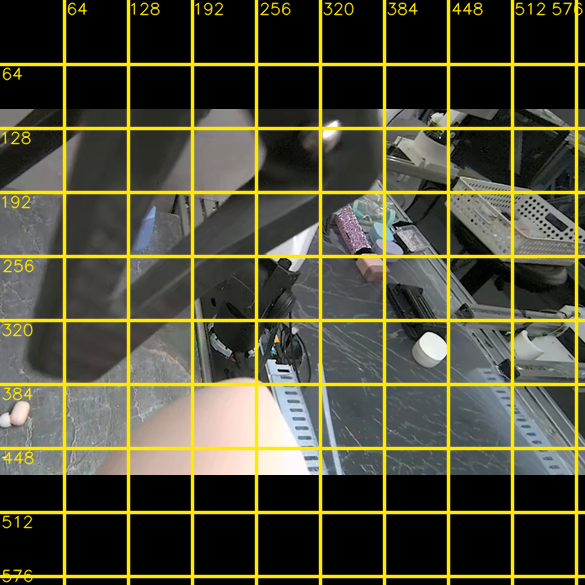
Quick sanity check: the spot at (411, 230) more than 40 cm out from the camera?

yes

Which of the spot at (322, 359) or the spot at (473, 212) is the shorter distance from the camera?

Going with the spot at (322, 359).

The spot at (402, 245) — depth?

86.1 cm from the camera.

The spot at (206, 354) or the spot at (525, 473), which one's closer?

The spot at (206, 354) sits closer.

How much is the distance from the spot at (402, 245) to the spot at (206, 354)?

54.3 cm

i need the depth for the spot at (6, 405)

The spot at (6, 405) sits about 31.2 cm away.

